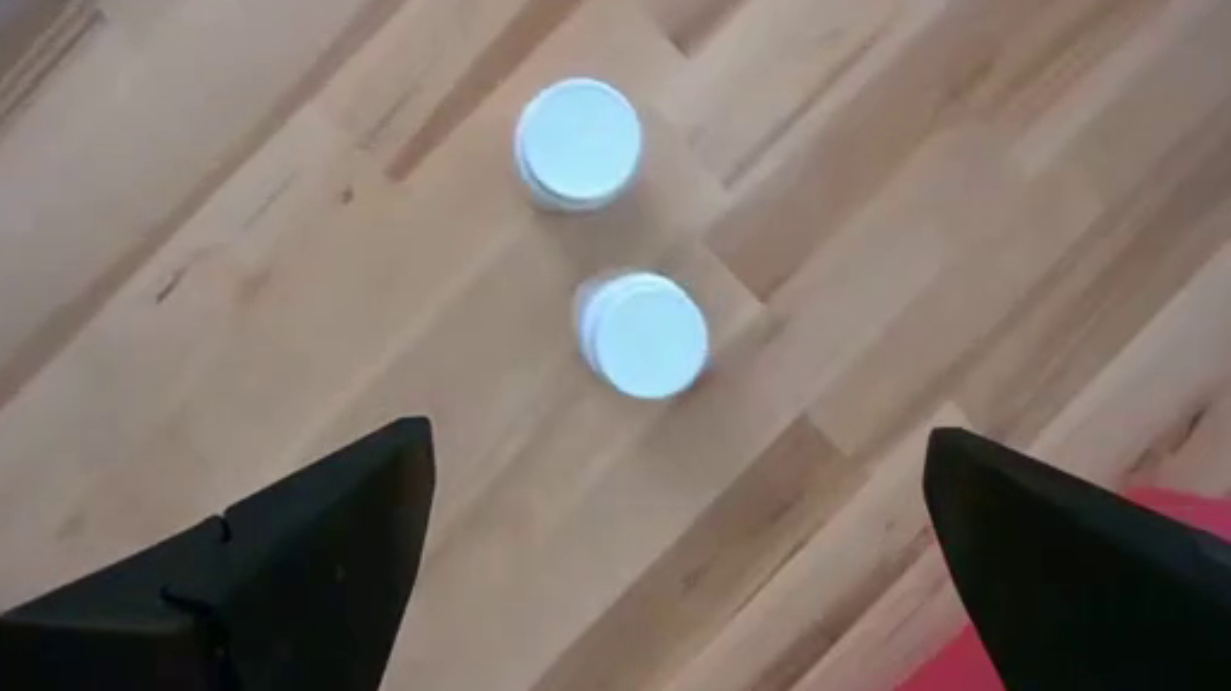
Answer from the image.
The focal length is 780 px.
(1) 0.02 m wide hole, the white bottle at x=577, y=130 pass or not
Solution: No
